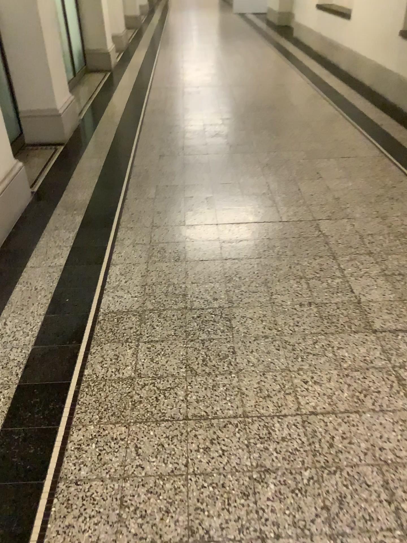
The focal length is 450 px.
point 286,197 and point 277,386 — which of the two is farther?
point 286,197

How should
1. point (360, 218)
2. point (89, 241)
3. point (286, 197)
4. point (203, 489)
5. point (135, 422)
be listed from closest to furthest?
point (203, 489) < point (135, 422) < point (89, 241) < point (360, 218) < point (286, 197)

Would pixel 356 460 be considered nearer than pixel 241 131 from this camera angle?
Yes

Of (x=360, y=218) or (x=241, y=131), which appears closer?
(x=360, y=218)

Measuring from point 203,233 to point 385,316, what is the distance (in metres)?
1.10

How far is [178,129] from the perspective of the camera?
417 cm

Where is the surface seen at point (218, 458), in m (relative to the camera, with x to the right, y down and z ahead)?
(0.05, 0.61, 1.43)

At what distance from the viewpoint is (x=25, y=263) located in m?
2.36

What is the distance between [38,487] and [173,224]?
1.65 meters

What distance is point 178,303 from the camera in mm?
2086

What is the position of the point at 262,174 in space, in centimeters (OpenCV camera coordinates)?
(44, -67, 330)

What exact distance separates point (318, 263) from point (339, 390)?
85cm

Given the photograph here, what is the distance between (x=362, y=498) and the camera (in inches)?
52.0

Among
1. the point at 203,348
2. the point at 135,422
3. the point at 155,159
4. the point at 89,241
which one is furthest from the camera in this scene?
the point at 155,159

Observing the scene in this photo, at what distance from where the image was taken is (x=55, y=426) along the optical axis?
153cm

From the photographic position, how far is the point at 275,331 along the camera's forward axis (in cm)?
192

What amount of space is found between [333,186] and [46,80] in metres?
2.53

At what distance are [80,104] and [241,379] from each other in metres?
4.20

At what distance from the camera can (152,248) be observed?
248 centimetres

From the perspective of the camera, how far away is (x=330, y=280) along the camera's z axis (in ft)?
7.28

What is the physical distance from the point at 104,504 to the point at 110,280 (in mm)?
1133

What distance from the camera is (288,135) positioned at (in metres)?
3.99

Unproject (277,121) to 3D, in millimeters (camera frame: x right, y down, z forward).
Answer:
(729, -1404, 4359)
